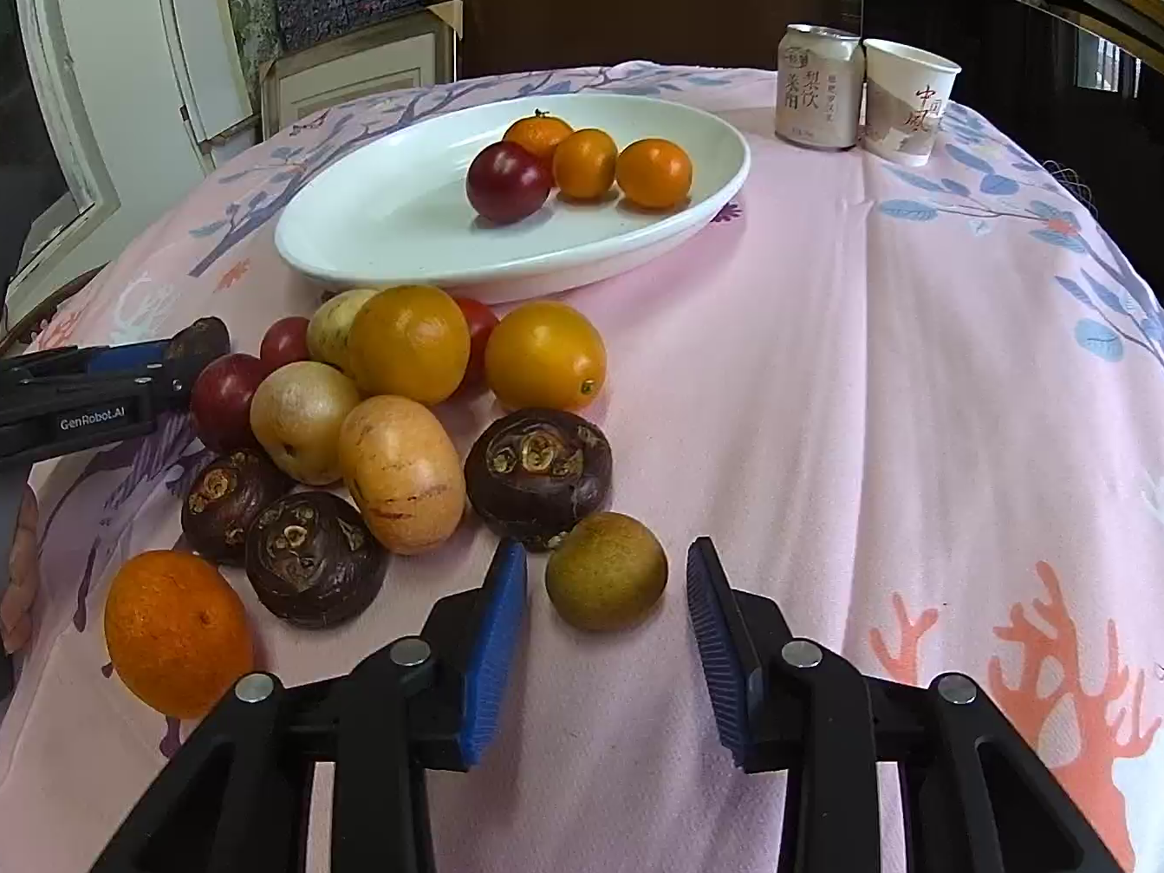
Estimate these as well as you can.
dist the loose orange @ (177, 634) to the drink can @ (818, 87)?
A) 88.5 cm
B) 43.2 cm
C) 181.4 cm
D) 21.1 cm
B)
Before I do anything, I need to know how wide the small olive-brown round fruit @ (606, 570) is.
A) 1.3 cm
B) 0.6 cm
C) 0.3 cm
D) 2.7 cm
D)
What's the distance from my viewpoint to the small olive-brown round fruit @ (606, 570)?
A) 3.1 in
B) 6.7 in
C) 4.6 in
C)
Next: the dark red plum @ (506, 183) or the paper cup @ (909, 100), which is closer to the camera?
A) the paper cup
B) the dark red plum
B)
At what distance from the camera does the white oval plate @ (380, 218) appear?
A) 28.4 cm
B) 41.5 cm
A)
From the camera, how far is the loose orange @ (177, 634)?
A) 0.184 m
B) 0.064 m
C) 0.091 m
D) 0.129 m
C)
